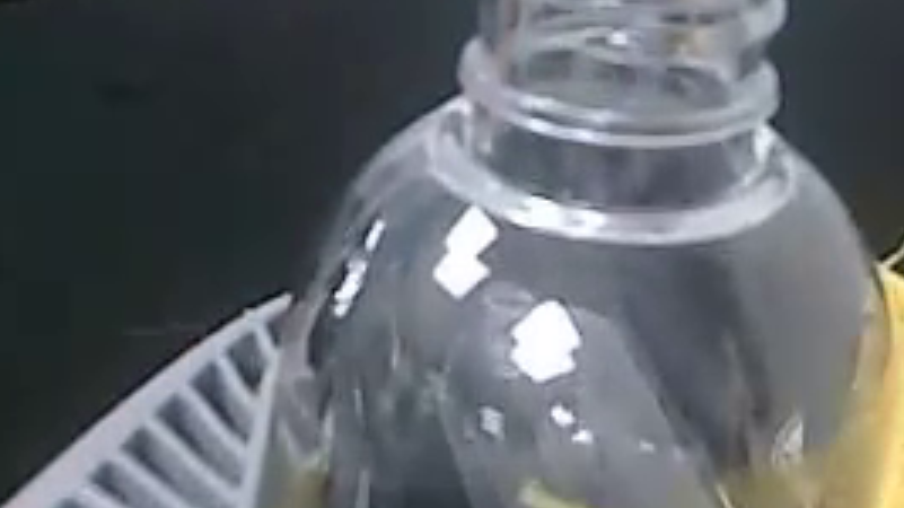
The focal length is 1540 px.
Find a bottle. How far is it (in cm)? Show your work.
Location: (587, 336)
Edge pixels: (282, 399), (881, 399)
Size in pixels = 881 - 282 = 599 px
Actual size: about 4.1 cm
Depth = focal length * actual size / size in pixels = 1540 * 4.1 / 599 = 10.5 cm
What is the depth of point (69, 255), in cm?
38.9
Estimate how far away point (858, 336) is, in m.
0.10
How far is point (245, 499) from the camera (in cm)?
10.0
